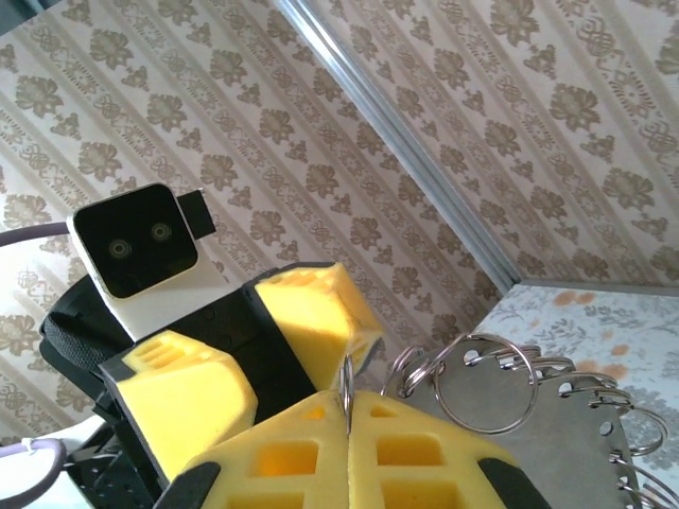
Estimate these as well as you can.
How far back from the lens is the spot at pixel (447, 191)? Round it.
87 centimeters
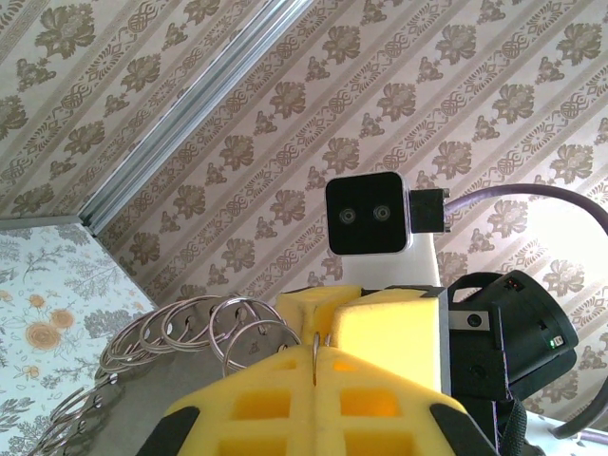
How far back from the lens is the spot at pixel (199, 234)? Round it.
72 centimeters
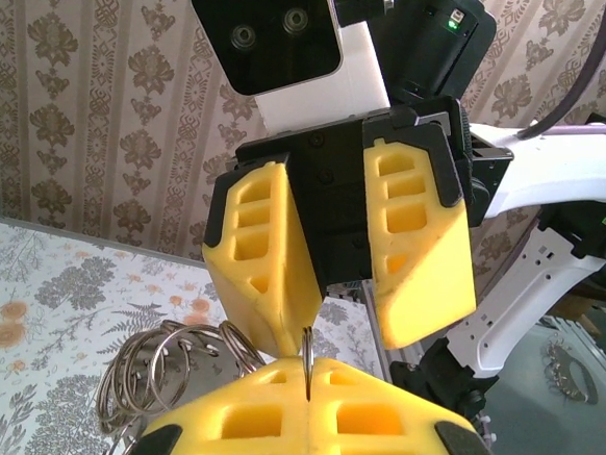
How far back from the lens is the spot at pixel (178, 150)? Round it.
69 centimeters
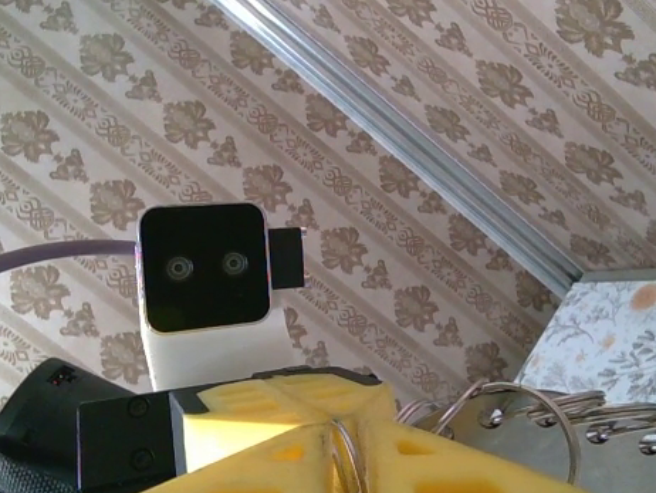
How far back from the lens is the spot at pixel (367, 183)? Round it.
80 centimeters
